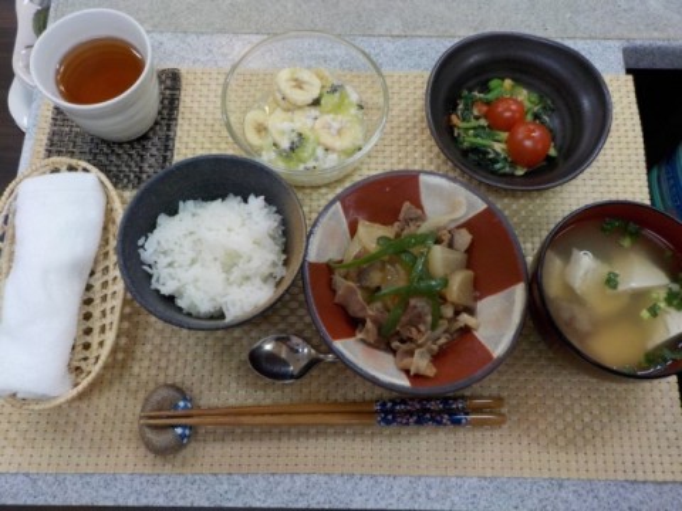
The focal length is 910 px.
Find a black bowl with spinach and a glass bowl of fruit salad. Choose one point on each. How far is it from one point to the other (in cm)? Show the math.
Black bowl with spinach: pixel (537, 77), depth ≈ 62.5 cm
Glass bowl of fruit salad: pixel (306, 105), depth ≈ 62.7 cm
Gap in the image plane ≈ 16.1 cm
Depth gap = 62.7 - 62.5 = 0.2 cm
Total distance = √(gap in the image plane² + depth gap²) = √(16.1² + 0.2²) = 16.1 cm
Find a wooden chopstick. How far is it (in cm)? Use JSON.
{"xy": [336, 418], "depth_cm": 54.9}
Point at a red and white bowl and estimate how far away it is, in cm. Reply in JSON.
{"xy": [482, 259], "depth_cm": 55.5}
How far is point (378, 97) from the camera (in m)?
0.63
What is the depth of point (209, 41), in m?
0.66
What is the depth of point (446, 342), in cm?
54.1
